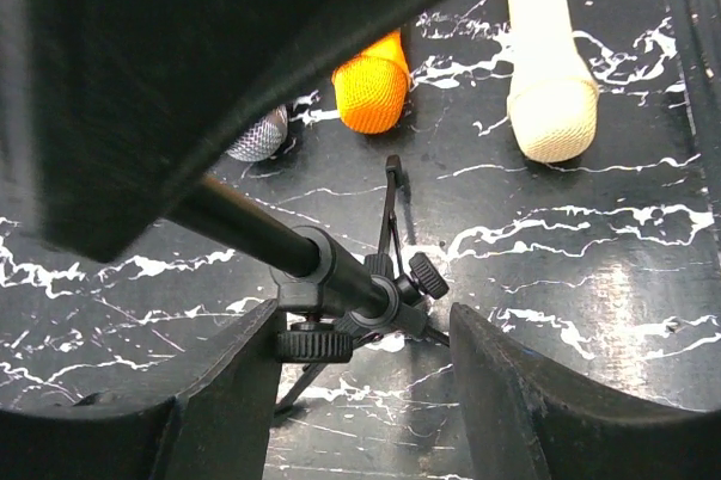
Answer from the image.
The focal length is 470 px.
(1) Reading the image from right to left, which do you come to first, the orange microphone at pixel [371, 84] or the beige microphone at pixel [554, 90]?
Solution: The beige microphone
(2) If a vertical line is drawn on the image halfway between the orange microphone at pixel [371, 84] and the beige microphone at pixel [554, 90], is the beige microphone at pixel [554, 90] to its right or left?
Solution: Right
